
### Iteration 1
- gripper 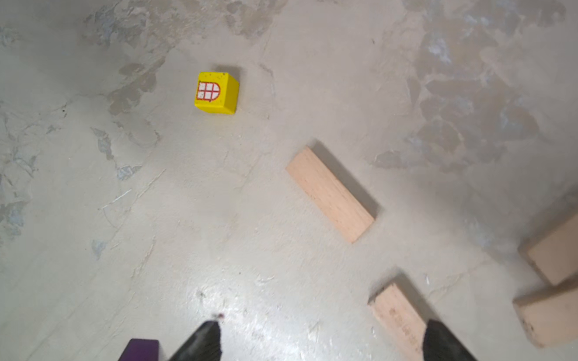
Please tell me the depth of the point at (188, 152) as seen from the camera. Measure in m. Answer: 0.281 meters
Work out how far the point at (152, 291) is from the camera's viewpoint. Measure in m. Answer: 0.277 meters
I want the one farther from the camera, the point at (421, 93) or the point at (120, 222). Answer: The point at (120, 222)

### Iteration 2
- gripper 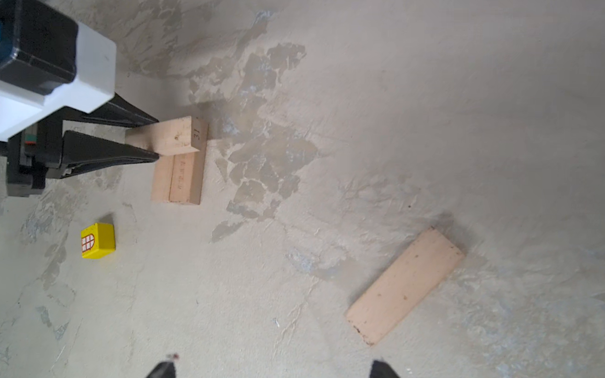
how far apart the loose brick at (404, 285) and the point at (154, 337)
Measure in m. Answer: 0.224 meters
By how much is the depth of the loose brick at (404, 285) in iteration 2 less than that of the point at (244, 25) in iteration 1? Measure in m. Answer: 0.088 meters
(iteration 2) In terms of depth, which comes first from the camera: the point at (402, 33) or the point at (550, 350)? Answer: The point at (550, 350)
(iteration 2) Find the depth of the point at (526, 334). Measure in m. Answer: 0.176 meters
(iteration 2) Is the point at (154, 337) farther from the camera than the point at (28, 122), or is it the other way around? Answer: The point at (154, 337)
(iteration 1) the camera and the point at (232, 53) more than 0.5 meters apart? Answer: No
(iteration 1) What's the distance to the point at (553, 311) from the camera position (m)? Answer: 0.167 meters
